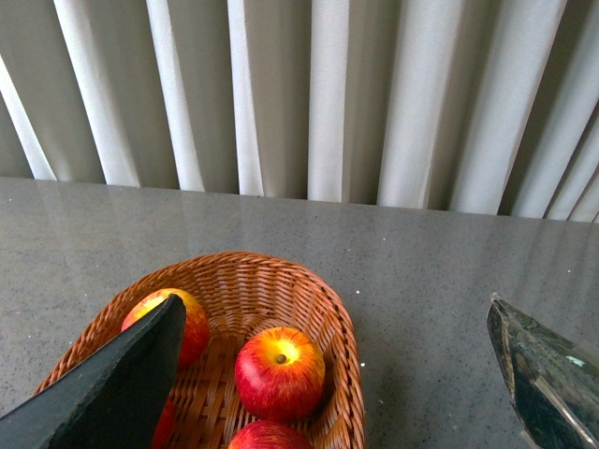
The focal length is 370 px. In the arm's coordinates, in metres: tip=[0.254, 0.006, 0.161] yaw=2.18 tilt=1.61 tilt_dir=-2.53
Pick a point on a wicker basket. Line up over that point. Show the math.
Wicker basket: at (250, 292)
Where the gripper would land: below the picture
Offset right in the picture ≈ -0.057 m
Offset up in the picture ≈ 0.258 m
Picture right, in the arm's axes = (cos(yaw), sin(yaw)) = (cos(2.18), sin(2.18)) = (-0.572, 0.820)
Picture up, in the arm's axes = (-sin(yaw), cos(yaw)) = (-0.820, -0.572)
Move = offset right × picture right + offset up × picture up = -0.057 × (-0.572, 0.820) + 0.258 × (-0.820, -0.572) = (-0.179, -0.194) m
New position = tip + move = (0.254, 0.006) + (-0.179, -0.194) = (0.075, -0.188) m
Distance to move = √((-0.179)² + (-0.194)²) = 0.264 m
Already lined up (within 0.02 m)? 0.264 ≥ 0.02, so no
